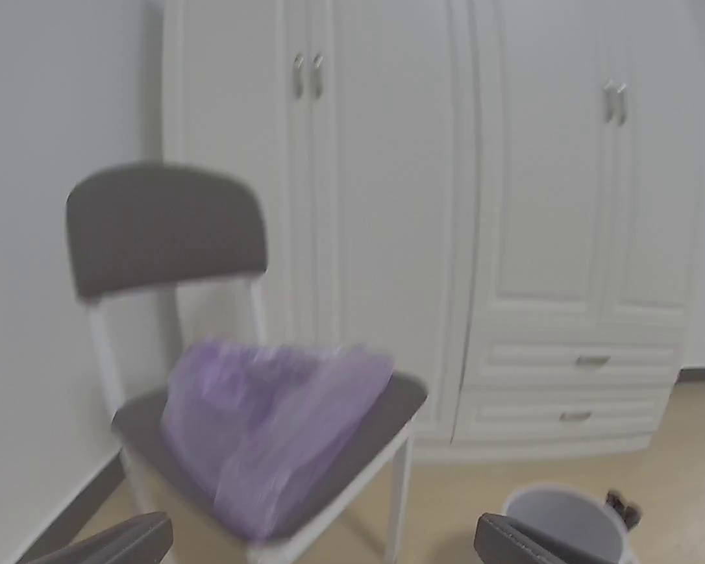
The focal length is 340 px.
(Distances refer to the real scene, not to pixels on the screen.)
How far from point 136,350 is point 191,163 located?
609 mm

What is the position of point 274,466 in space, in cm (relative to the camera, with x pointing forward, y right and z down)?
(24.5, -6.4, 15.1)

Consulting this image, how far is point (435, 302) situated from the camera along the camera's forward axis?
2.791ft

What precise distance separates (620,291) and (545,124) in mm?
490

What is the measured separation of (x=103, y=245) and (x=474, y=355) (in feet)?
2.812

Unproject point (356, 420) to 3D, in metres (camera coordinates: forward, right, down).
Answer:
(0.369, 0.007, 0.160)

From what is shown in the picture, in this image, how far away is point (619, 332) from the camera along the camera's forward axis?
83.9cm

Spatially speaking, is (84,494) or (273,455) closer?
(273,455)

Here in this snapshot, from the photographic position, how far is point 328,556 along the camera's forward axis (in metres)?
0.578

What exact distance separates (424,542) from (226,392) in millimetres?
604

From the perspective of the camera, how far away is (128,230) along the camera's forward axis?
0.452 m

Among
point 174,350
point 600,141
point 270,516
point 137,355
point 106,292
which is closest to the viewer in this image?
point 270,516

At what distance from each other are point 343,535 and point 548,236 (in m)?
0.898

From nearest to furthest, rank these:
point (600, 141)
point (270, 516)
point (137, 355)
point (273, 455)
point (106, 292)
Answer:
point (270, 516), point (273, 455), point (106, 292), point (600, 141), point (137, 355)

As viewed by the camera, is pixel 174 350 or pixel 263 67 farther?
pixel 174 350

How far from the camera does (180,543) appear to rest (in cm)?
57.3

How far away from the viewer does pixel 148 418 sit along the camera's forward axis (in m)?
0.386

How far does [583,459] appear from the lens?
35.16 inches

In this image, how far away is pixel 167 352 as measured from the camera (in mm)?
1107

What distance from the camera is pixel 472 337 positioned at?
85.7 centimetres

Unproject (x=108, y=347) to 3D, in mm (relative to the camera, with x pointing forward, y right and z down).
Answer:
(432, -374, 86)

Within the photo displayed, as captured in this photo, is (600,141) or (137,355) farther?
(137,355)

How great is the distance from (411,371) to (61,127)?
112.1cm
